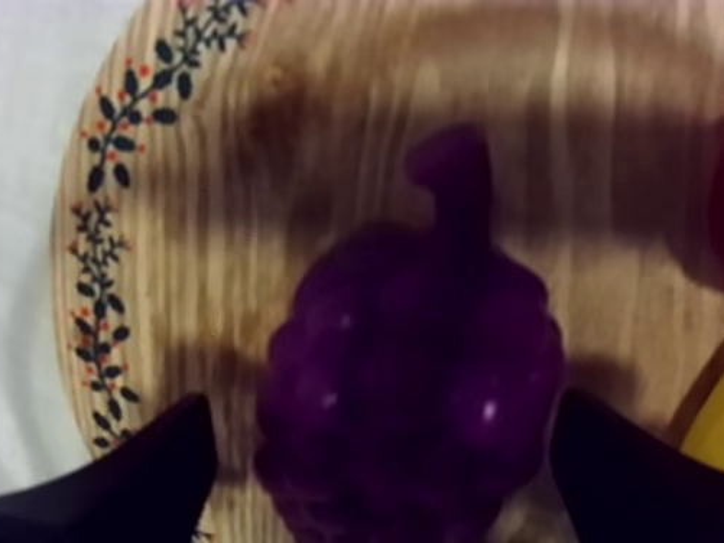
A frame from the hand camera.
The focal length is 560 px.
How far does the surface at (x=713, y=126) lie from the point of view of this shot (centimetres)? 12.7 cm.
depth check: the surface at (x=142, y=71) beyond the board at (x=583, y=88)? Yes.
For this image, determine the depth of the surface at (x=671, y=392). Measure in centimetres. 15.1 cm.
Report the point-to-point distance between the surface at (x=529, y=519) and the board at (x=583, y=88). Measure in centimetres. 13.9 cm.
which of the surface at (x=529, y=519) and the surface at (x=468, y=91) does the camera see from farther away The surface at (x=529, y=519).
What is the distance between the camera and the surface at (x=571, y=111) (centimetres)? 13.7 cm.
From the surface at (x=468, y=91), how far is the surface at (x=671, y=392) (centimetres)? 10.9 cm.
